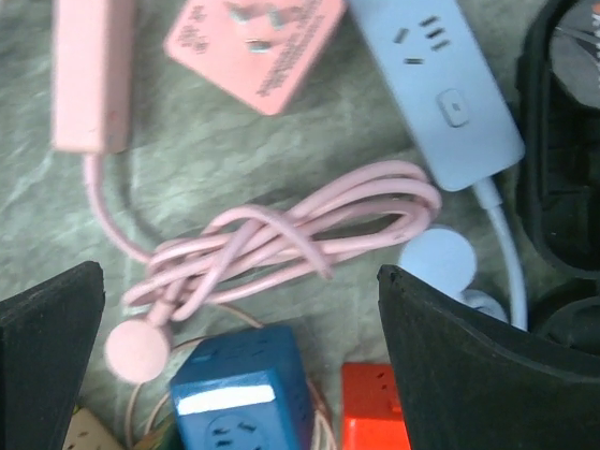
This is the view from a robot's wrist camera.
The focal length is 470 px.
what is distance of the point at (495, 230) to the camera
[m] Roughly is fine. Estimated at 0.27 m.
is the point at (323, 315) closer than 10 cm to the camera No
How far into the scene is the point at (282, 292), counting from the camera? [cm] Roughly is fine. Around 28 cm.
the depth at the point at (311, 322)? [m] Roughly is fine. Roughly 0.29 m.
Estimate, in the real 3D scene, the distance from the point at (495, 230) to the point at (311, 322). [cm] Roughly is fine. Close to 12 cm.
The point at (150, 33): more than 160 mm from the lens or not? Yes
